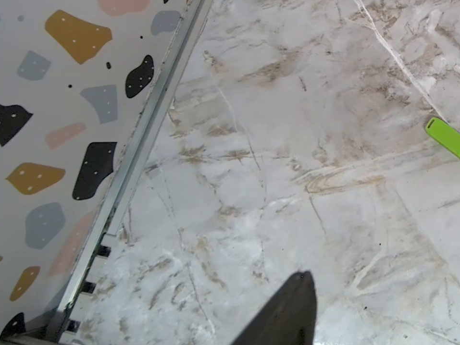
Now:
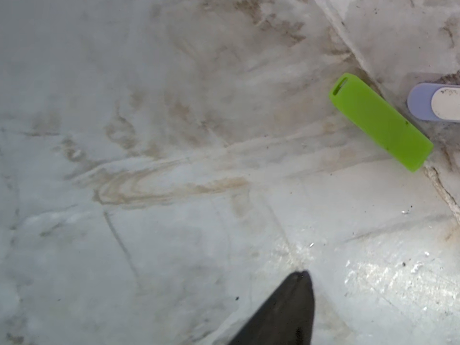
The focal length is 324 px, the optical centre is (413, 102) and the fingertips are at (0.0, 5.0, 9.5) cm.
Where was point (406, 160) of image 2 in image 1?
out of view
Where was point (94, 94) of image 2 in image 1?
[307, 136]
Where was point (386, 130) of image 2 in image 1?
[455, 144]
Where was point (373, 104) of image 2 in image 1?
[447, 131]
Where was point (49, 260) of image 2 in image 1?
[279, 226]
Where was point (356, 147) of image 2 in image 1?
[439, 156]
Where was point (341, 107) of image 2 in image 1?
[431, 134]
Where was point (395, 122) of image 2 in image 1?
[459, 139]
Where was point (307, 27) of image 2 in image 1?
[411, 98]
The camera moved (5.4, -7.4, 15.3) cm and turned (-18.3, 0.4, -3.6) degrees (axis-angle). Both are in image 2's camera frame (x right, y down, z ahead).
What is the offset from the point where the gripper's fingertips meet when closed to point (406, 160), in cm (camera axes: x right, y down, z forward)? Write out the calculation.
Same point in image 1: out of view, so can't triangulate
Estimated depth ≈ 16.2 cm
Right of the camera ≈ -0.4 cm
Down from the camera ≈ 2.7 cm
From the fingertips = (right, down, depth) - fingertips = (-0.4, 2.7, 16.2) - (0.0, 5.0, 9.5) = (-0.4, -2.3, 6.7) cm
If I closed now, would that point be between the fingertips? no
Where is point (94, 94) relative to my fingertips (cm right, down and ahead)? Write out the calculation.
Same point in image 1: (307, 136)
Lens distortion: small
Without the rotation = (307, 136) rotated by (18.3, -0.4, 3.6) degrees = (304, 24)
Disparity in x = 304 - 94 = 210 px
Pixels from centre = 304 - 413 = -109 px
Depth = (focal length · move right - pixels from centre · move ahead) / disparity = (324 · 5.4 - (-109) · 15.3) / 210 = (1749.6 - (-1667.7)) / 210 = 3417.3 / 210 = 16.3 cm
Right of the camera = (x - centre x) · depth / focal length = (94 - 413) · 16.3 / 324 = -16.0 cm
Down from the camera = (y - centre y) · depth / focal length = (94 - 102) · 16.3 / 324 = -0.4 cm
From the fingertips = (right, down, depth) - fingertips = (-16.0, -0.4, 16.3) - (0.0, 5.0, 9.5) = (-16.0, -5.4, 6.8) cm
If I closed now, would that point be between the fingertips? no
